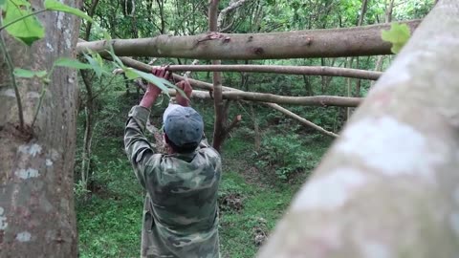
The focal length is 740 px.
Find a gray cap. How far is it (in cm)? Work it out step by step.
Pixel: (183, 125)
Endpoints: (167, 107), (198, 143)
Size in pixels = sqrt((198 - 167)**2 + (143 - 107)**2) = 48 px
Physical size ~ 25.6 cm
Depth = focal length * physical size / size in pixels = 740 * 25.6 / 48 = 394.7 cm
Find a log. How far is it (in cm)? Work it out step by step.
Pixel: (254, 43)
Endpoints: (76, 49), (418, 23)
Size in pixels = sqrt((418 - 76)**2 + (49 - 23)**2) = 343 px
Physical size ~ 167.3 cm
Depth = focal length * physical size / size in pixels = 740 * 167.3 / 343 = 360.9 cm
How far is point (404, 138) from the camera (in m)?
1.765
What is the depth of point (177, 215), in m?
4.107
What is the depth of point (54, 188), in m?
2.722
